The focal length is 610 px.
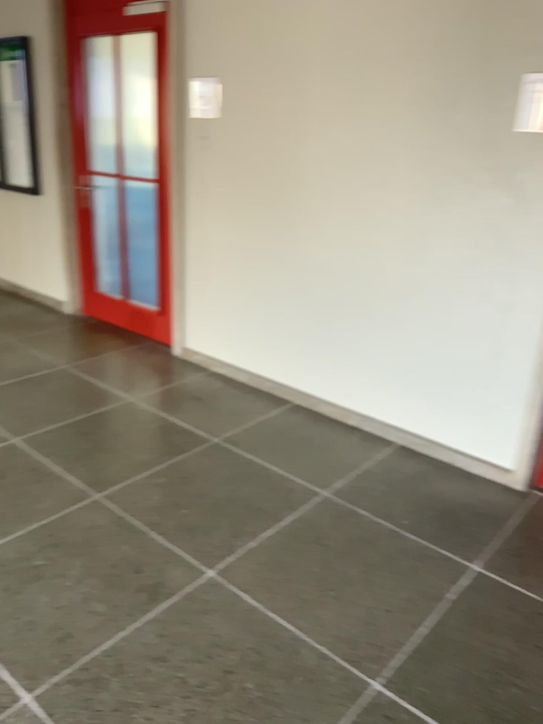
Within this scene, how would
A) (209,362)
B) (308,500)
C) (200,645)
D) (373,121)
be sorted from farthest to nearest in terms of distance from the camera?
(209,362)
(373,121)
(308,500)
(200,645)

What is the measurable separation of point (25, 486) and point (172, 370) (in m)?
1.42

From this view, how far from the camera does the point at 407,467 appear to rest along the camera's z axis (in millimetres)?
2875

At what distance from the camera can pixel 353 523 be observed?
243cm

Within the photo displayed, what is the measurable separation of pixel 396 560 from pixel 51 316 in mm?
3551

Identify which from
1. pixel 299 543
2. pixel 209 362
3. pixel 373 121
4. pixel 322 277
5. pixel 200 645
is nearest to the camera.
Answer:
pixel 200 645

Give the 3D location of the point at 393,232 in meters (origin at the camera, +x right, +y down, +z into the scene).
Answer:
(0.57, -0.61, 2.88)

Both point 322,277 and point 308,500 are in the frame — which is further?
point 322,277

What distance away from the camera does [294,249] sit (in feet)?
10.8

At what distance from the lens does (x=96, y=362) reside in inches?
154

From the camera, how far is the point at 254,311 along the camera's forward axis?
3607 mm

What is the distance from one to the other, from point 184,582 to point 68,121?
3.60m

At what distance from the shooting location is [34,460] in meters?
2.74

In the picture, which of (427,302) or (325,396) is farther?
(325,396)

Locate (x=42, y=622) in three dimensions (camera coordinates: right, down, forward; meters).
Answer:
(-0.71, 0.81, 1.88)

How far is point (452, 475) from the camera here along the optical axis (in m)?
2.81

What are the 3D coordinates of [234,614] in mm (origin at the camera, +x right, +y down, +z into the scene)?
(-121, 812, 1948)

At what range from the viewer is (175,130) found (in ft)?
11.9

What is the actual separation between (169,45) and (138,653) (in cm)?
316

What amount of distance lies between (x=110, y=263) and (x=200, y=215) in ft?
3.74

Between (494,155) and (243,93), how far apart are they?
145 cm

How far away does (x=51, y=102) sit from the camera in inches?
177

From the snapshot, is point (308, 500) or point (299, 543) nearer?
point (299, 543)
